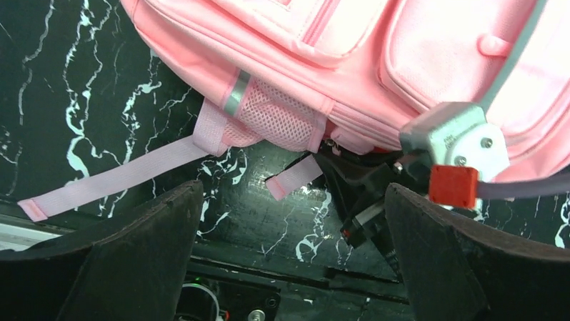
My fingers vs the bag at (318,59): how far apart, left to right, in cm?
Answer:
right by 1.7
How big is the gap between the gripper tips and the pink strap at (303,172), in cm? Number only.
Answer:
19.7
How far ahead of the fingertips, along the gripper's axis, is the bag at (318,59), in cm? Number only.
Answer:
10.3
